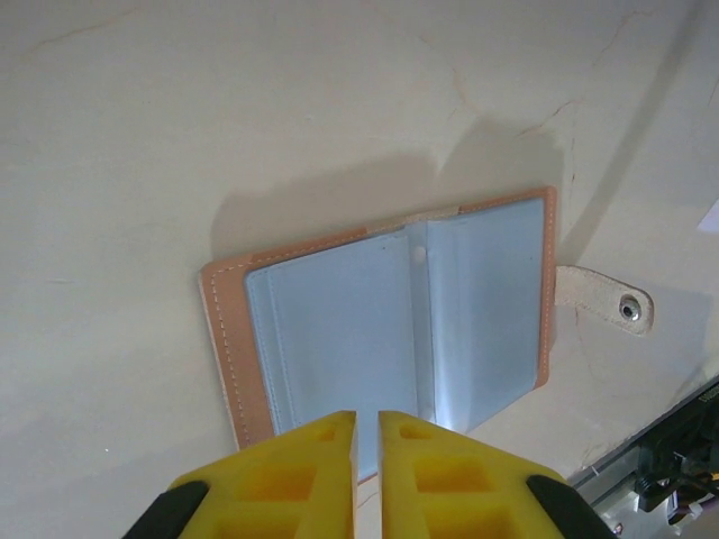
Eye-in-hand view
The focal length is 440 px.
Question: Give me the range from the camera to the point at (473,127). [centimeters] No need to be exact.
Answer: 18 cm

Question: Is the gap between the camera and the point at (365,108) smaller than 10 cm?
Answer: no

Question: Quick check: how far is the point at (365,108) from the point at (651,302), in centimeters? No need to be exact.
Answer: 14 cm

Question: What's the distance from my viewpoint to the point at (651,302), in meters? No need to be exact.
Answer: 0.18 m

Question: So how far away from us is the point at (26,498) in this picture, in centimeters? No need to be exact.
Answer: 12 cm

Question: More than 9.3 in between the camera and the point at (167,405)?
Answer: no

